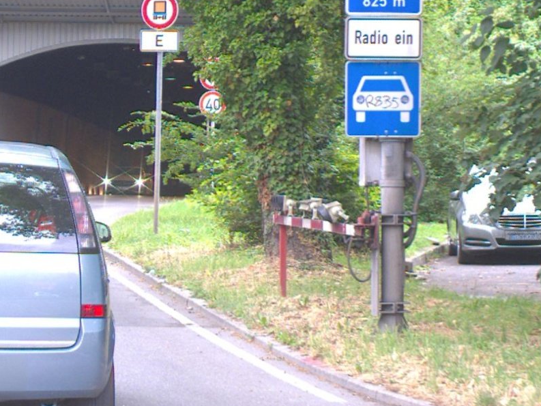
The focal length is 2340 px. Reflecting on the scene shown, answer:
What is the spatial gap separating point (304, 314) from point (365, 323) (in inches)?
47.9

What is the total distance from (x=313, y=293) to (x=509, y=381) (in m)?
8.34

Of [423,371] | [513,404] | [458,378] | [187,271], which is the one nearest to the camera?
[513,404]

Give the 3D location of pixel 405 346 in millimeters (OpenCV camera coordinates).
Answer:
(970, 1029, 16981)

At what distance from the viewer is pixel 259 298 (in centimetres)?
2225

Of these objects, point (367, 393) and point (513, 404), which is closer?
point (513, 404)

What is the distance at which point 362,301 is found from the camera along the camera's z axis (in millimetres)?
21844

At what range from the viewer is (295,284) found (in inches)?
941

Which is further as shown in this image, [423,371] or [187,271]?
[187,271]

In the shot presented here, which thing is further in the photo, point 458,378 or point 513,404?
point 458,378

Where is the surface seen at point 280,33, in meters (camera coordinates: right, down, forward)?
(0.10, -1.79, 24.91)

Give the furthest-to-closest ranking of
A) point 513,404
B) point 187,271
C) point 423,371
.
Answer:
1. point 187,271
2. point 423,371
3. point 513,404

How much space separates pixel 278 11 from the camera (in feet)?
82.5

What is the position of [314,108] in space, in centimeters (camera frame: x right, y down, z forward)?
(48, -101, 2511)

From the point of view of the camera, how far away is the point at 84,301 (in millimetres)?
11312

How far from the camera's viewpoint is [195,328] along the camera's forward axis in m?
21.1

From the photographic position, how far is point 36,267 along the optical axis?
11226 millimetres

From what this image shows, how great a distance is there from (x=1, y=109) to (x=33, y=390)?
62100mm

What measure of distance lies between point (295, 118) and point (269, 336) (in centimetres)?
592

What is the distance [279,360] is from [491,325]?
2.19 m

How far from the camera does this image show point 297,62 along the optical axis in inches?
977

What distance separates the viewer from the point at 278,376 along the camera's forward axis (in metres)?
16.9

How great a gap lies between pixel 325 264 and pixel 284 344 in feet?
20.4
